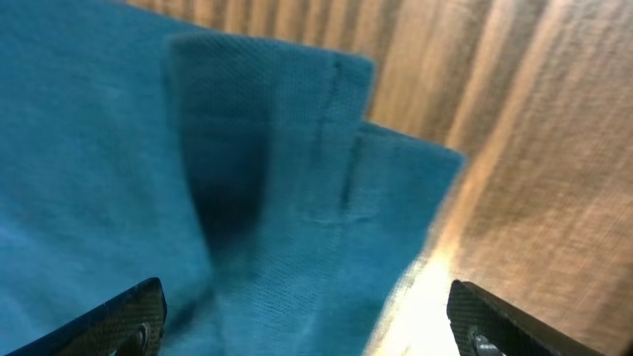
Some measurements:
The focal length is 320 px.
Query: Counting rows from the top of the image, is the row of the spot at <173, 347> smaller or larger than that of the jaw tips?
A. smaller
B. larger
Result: B.
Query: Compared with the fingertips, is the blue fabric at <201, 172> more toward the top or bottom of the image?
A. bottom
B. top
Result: B.
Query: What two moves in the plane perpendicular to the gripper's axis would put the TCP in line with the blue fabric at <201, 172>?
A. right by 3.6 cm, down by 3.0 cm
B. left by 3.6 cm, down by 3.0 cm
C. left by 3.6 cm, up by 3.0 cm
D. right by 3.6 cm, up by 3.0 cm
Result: C.
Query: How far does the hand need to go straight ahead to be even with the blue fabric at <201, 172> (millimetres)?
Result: 21 mm
